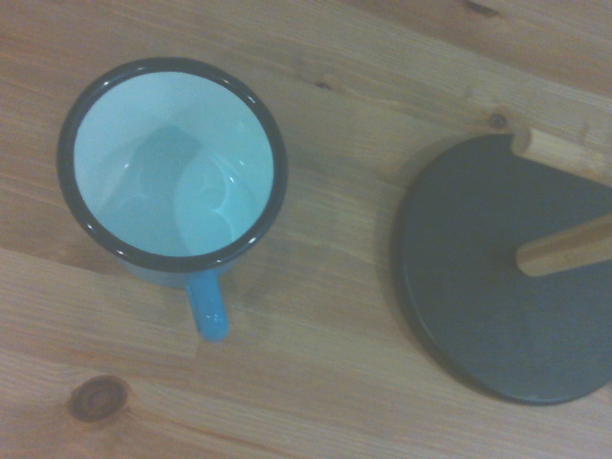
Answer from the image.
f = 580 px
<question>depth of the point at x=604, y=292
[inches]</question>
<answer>12.9 in</answer>
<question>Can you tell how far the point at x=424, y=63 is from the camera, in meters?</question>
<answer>0.364 m</answer>
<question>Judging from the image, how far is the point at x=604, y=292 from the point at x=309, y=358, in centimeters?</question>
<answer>17.0 cm</answer>
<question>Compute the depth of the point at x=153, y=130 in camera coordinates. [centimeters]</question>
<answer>28.7 cm</answer>
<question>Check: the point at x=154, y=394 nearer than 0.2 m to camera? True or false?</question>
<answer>false</answer>
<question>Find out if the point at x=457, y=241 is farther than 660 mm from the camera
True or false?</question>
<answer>false</answer>
